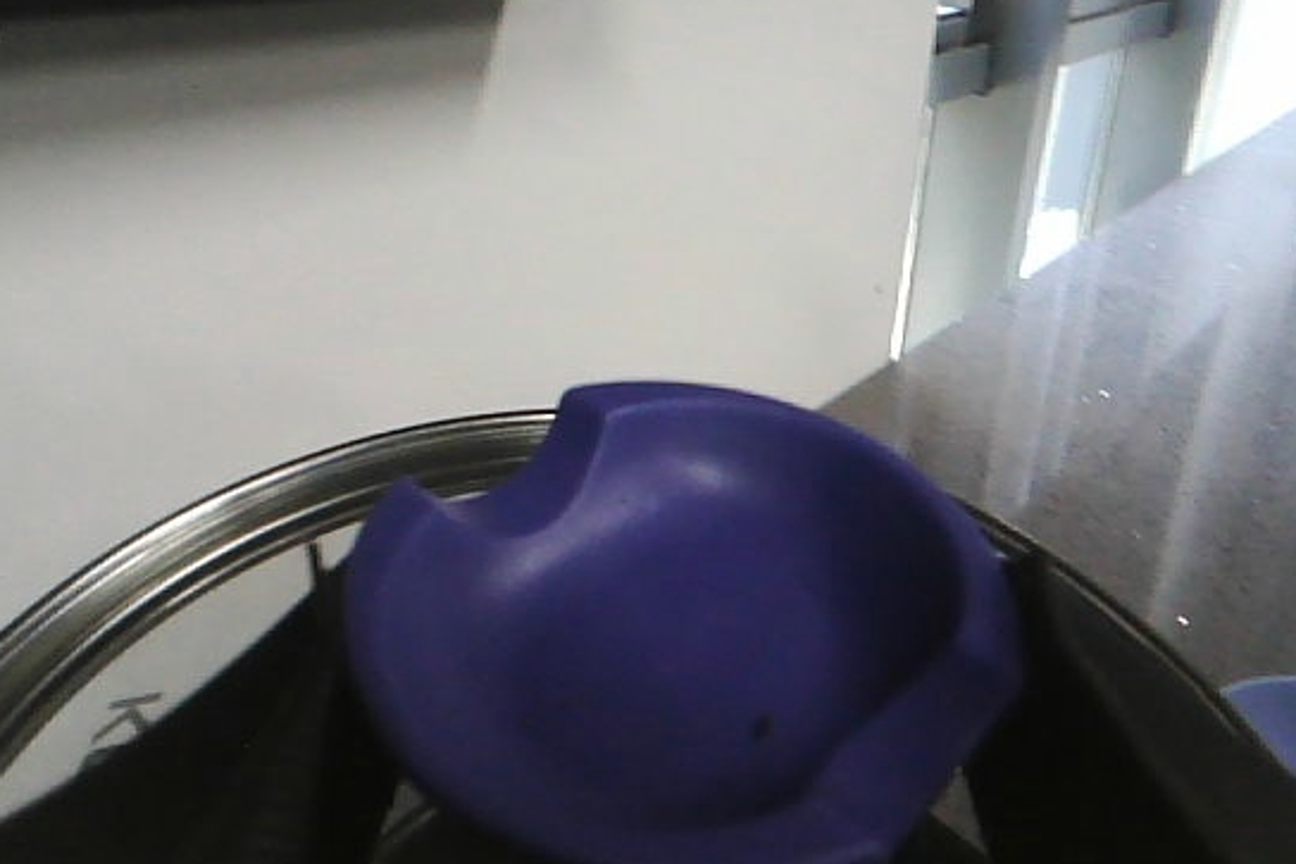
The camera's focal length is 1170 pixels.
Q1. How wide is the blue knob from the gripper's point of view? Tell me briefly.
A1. roughly 2.4 inches

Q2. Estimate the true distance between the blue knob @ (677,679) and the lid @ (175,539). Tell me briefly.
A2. About 4.1 inches apart.

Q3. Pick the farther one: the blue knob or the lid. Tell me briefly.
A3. I think the lid.

